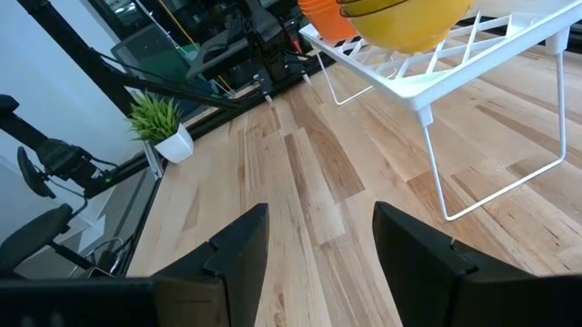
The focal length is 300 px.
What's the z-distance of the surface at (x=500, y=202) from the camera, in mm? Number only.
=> 280
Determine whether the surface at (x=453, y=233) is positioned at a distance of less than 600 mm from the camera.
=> Yes
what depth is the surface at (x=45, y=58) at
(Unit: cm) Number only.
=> 250.2
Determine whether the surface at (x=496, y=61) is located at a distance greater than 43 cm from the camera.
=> No
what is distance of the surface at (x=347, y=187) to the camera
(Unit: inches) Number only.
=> 15.4
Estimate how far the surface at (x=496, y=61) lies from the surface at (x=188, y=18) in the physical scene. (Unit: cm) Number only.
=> 338.4
